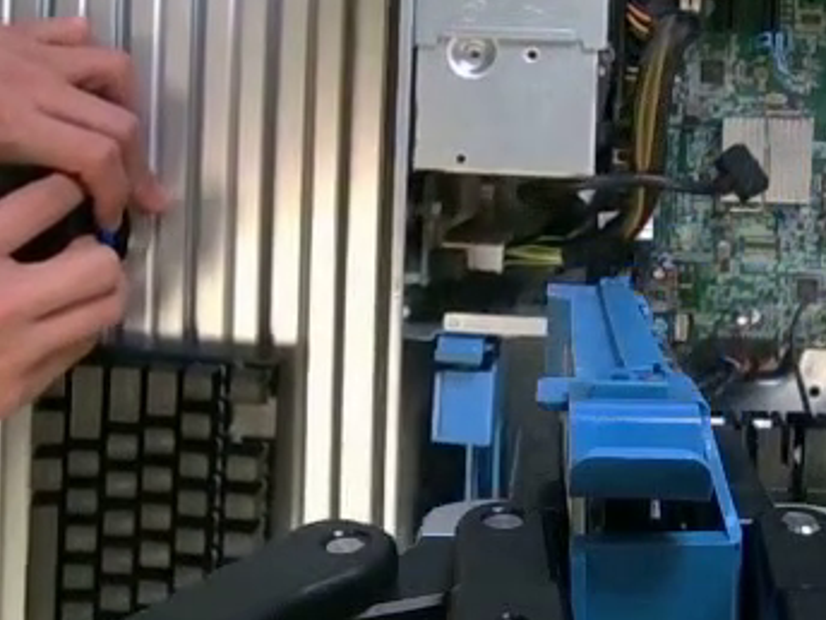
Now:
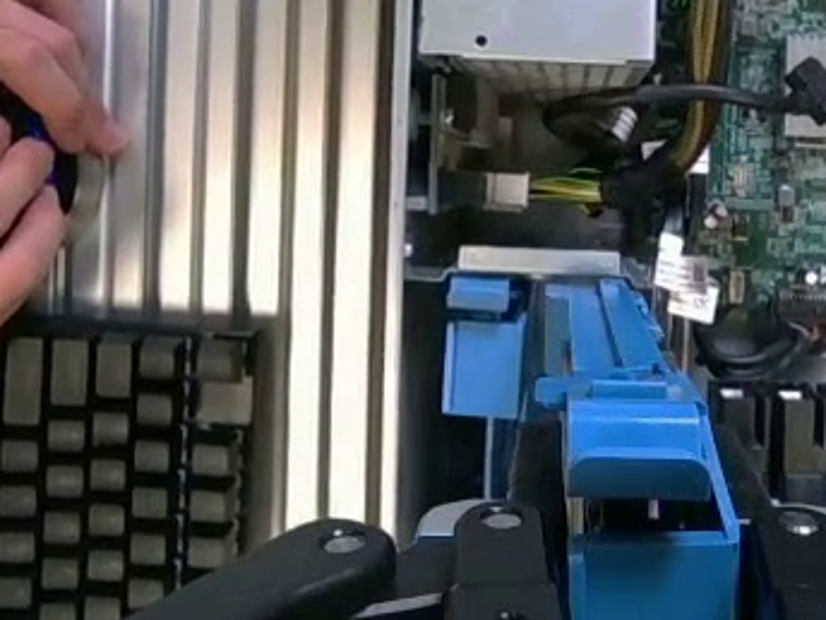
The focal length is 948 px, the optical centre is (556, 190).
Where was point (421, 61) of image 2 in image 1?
[415, 172]
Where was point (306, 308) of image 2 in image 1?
[320, 343]
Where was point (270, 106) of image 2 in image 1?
[290, 179]
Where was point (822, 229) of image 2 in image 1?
[753, 278]
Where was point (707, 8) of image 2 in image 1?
[647, 111]
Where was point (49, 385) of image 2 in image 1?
[108, 405]
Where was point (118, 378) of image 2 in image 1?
[166, 400]
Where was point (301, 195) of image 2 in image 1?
[317, 245]
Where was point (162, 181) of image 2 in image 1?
[199, 231]
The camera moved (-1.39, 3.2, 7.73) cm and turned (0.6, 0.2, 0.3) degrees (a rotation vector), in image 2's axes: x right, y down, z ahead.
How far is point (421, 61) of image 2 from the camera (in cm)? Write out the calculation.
Same point in image 1: (415, 172)
Lens distortion: small
Corrected for the turn = (415, 172) rotated by (-0.6, -0.2, -0.3) degrees = (412, 183)
Disparity in y = 183 - 61 = 122 px
Pixels from centre = 183 - 190 = -7 px
Depth = (focal length * move down - pixels from centre * move ahead) / disparity = (948 * 3.2 - (-7) * 7.73) / 122 = (3033.6 - (-54.11)) / 122 = 3087.71 / 122 = 25.3 cm
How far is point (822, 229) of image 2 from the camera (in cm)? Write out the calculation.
Same point in image 1: (753, 278)
Lens distortion: small
Corrected for the turn = (753, 278) rotated by (-0.6, -0.2, -0.3) degrees = (750, 287)
Disparity in x = 750 - 822 = -72 px
Pixels from centre = 750 - 556 = 194 px
Depth = (focal length * move right - pixels from centre * move ahead) / disparity = (948 * (-1.39) - 194 * 7.73) / (-72) = (-1317.72 - 1499.62) / (-72) = -2817.34 / (-72) = 39.1 cm
